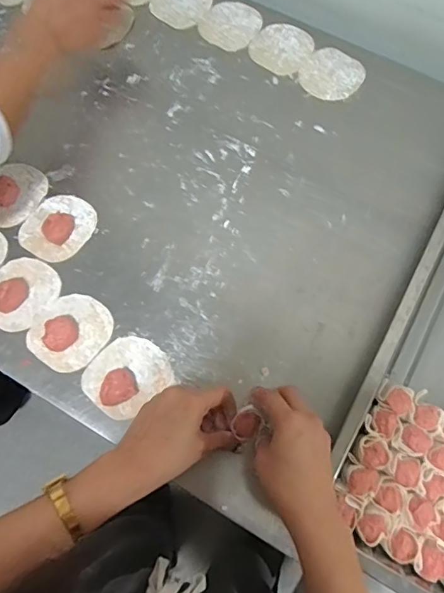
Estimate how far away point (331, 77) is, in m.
0.640
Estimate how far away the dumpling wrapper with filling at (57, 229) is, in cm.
55.8
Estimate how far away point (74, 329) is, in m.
0.514
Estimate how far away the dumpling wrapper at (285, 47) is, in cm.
65.8
